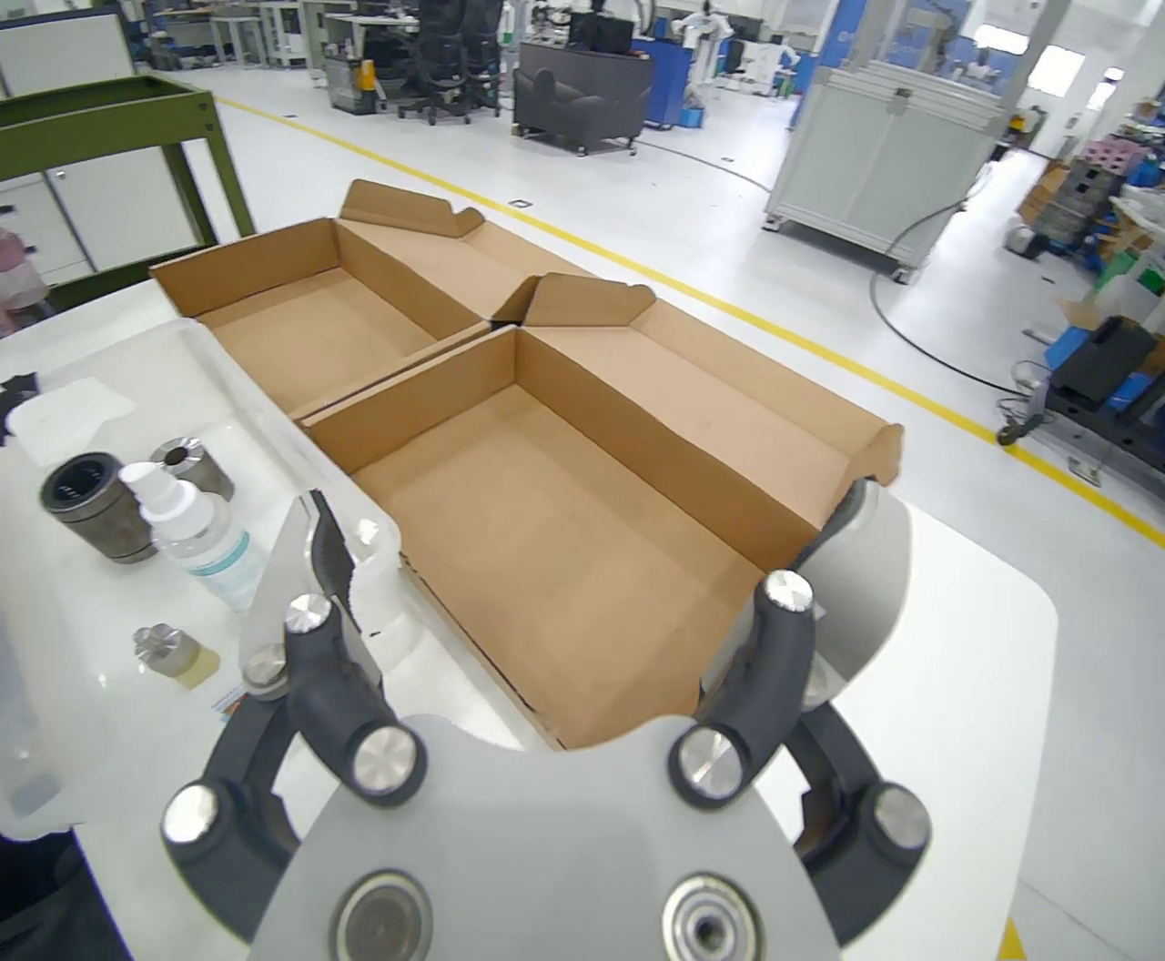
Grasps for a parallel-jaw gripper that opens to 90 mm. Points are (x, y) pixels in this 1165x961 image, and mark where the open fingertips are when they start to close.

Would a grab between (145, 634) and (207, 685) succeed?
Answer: Yes

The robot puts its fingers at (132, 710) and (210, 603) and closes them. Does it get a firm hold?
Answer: No

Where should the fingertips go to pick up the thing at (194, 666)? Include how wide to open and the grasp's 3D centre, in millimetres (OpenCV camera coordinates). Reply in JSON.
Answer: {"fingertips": [[127, 658], [226, 673]], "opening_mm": 67, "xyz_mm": [-243, 127, 255]}

